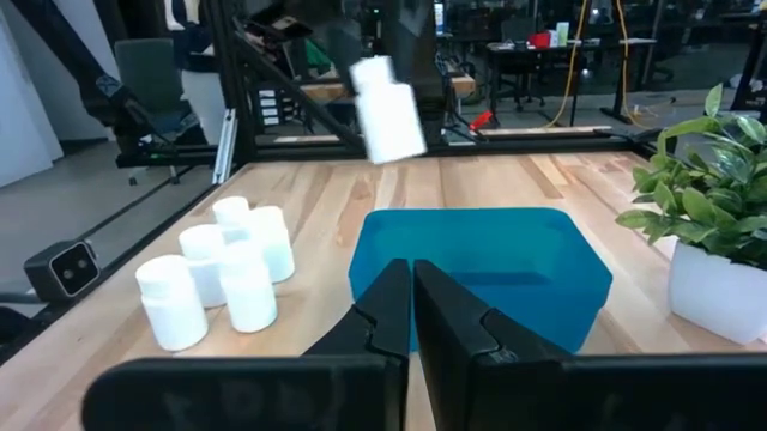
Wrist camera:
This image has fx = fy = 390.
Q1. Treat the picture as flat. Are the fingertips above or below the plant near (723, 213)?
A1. Below

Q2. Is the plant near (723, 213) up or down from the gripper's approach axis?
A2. down

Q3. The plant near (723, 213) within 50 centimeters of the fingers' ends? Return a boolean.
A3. True

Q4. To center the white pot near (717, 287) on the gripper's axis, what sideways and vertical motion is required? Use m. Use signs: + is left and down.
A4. -0.235, +0.095

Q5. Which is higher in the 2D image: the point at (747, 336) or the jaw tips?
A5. The jaw tips

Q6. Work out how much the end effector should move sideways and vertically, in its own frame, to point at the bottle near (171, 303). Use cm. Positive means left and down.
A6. +17.5, +11.8

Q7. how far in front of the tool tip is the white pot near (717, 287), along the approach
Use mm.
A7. 151

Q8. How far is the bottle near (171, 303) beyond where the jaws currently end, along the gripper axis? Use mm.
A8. 166

